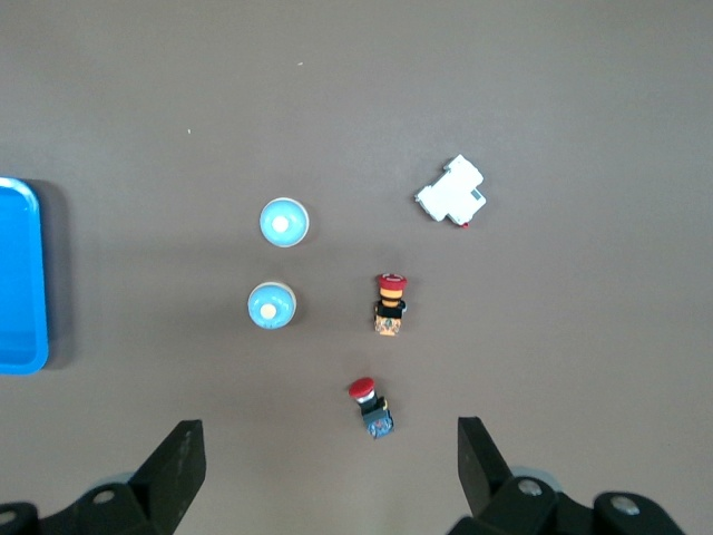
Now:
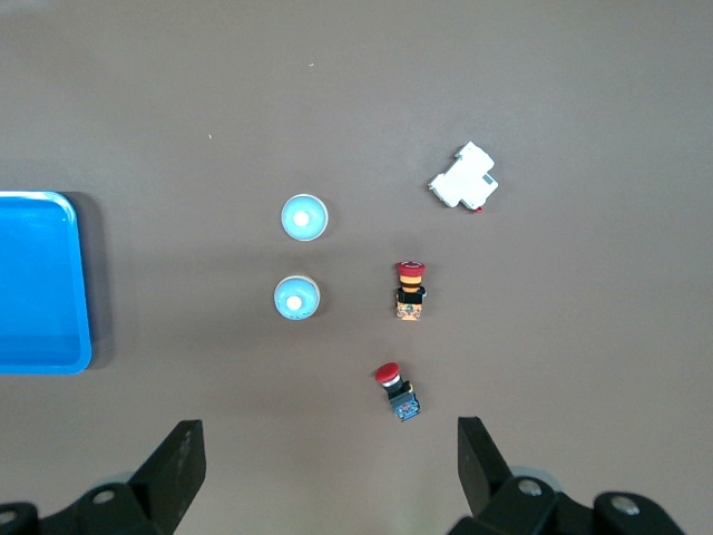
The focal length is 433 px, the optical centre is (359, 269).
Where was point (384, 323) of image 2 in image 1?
[362, 337]
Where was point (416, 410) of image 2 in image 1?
[389, 428]
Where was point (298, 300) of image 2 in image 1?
[272, 308]
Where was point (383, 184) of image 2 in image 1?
[368, 192]
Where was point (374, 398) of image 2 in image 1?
[347, 413]
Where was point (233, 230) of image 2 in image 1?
[208, 230]
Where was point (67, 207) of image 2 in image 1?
[29, 196]
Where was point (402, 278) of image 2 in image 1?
[383, 291]
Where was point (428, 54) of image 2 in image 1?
[422, 61]
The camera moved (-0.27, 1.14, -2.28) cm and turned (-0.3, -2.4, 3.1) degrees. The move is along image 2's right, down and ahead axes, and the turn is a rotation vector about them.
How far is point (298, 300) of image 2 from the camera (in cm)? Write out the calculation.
Match in image 1: (272, 308)
Lens distortion: small
Corrected for the turn = (272, 308) rotated by (0.3, 2.4, -3.1) degrees = (293, 310)
Disparity in y = 310 - 300 = 10 px
Pixels from centre = 310 - 269 = 41 px
Depth = (focal length × move down - pixels from centre × move ahead) / disparity = (433 × 1.14 - 41 × (-2.28)) / 10 = (493.62 - (-93.48)) / 10 = 587.1 / 10 = 58.7 cm
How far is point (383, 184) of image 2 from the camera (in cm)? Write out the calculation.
Match in image 1: (368, 192)
Lens distortion: small
Corrected for the turn = (368, 192) rotated by (0.3, 2.4, -3.1) degrees = (382, 189)
Disparity in y = 189 - 184 = 5 px, too small to triangulate
Estimated depth ≈ 58.9 cm
